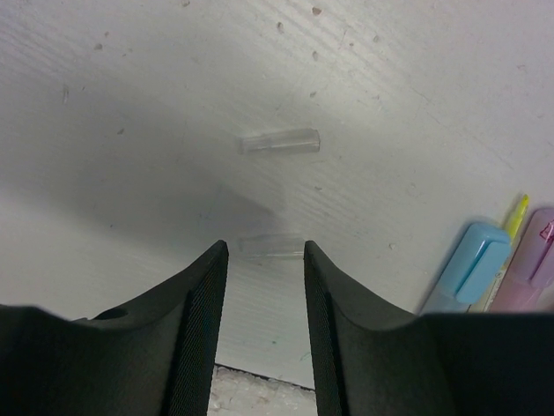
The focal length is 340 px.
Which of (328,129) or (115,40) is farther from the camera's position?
(328,129)

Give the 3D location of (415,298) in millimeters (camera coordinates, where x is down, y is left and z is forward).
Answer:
(55, -85, 208)

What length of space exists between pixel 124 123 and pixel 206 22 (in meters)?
0.05

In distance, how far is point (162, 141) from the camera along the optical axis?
0.482 feet

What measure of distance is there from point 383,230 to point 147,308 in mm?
136

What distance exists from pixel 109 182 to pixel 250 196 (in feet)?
0.20

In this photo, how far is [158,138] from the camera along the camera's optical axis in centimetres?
14.6

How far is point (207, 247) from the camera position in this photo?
0.17 metres

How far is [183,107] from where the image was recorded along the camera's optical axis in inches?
5.61

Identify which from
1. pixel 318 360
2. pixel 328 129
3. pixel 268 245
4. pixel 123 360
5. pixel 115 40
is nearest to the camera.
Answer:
pixel 123 360

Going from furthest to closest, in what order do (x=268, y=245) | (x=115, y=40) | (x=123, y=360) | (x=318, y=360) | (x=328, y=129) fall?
1. (x=268, y=245)
2. (x=328, y=129)
3. (x=115, y=40)
4. (x=318, y=360)
5. (x=123, y=360)

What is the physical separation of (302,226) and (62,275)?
119 mm

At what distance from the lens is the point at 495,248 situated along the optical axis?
0.591 feet

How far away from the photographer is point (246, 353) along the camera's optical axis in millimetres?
205

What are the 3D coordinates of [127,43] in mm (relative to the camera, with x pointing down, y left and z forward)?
(-62, 57, 130)

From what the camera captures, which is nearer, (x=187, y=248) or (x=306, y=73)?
(x=306, y=73)

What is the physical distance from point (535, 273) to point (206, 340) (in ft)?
0.64

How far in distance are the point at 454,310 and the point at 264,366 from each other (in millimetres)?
120

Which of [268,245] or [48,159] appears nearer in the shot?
[48,159]

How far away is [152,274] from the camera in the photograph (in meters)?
0.17

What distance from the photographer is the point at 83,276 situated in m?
0.17

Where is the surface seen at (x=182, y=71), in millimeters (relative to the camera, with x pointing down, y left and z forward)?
(-54, 38, 137)

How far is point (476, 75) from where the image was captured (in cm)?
15.6
